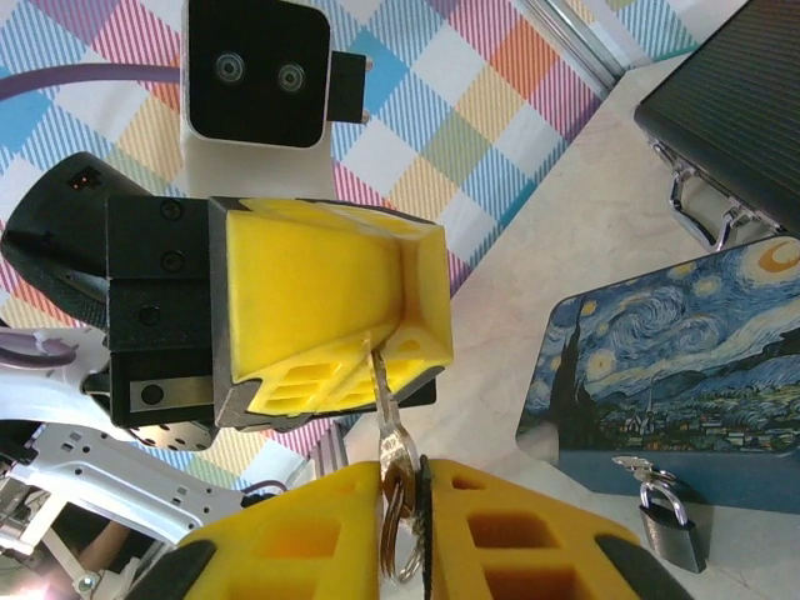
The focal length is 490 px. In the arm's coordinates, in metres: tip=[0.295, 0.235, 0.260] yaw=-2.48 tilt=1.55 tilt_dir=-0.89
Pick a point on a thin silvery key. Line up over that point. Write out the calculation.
Thin silvery key: at (385, 405)
Going straight down, the gripper lands: below the picture
Gap right in the picture: about 0.009 m
Gap up in the picture: about 0.007 m
Picture right, in the arm's axes = (cos(yaw), sin(yaw)) = (cos(-2.48), sin(-2.48)) = (-0.789, -0.614)
Picture up, in the arm's axes = (-sin(yaw), cos(yaw)) = (0.614, -0.789)
Move = gap right * picture right + gap up * picture up = 0.009 * (-0.789, -0.614) + 0.007 * (0.614, -0.789) = (-0.003, -0.011) m
Target = tip + move = (0.295, 0.235) + (-0.003, -0.011) = (0.292, 0.224) m
Length of the move = sqrt((-0.003)^2 + (-0.011)^2) = 0.011 m
Lined up before moving (within 0.02 m)? 0.011 < 0.02, so yes
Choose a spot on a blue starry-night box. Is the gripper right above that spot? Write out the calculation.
Blue starry-night box: at (675, 363)
Going straight down, the gripper lands: below the picture
Gap right in the picture: about 0.041 m
Gap up in the picture: about 0.159 m
Picture right, in the arm's axes = (cos(yaw), sin(yaw)) = (cos(-2.48), sin(-2.48)) = (-0.789, -0.614)
Picture up, in the arm's axes = (-sin(yaw), cos(yaw)) = (0.614, -0.789)
Move = gap right * picture right + gap up * picture up = 0.041 * (-0.789, -0.614) + 0.159 * (0.614, -0.789) = (0.065, -0.151) m
Target = tip + move = (0.295, 0.235) + (0.065, -0.151) = (0.360, 0.084) m
Length of the move = sqrt(0.065^2 + (-0.151)^2) = 0.164 m
Lined up (within 0.02 m)? 0.164 >= 0.02, so no
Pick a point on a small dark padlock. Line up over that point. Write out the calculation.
Small dark padlock: at (669, 526)
Going straight down, the gripper lands: below the picture
Gap right in the picture: about -0.021 m
Gap up in the picture: about 0.115 m
Picture right, in the arm's axes = (cos(yaw), sin(yaw)) = (cos(-2.48), sin(-2.48)) = (-0.789, -0.614)
Picture up, in the arm's axes = (-sin(yaw), cos(yaw)) = (0.614, -0.789)
Move = gap right * picture right + gap up * picture up = -0.021 * (-0.789, -0.614) + 0.115 * (0.614, -0.789) = (0.087, -0.078) m
Target = tip + move = (0.295, 0.235) + (0.087, -0.078) = (0.382, 0.157) m
Length of the move = sqrt(0.087^2 + (-0.078)^2) = 0.117 m
Lined up before moving (within 0.02 m)? 0.117 >= 0.02, so no
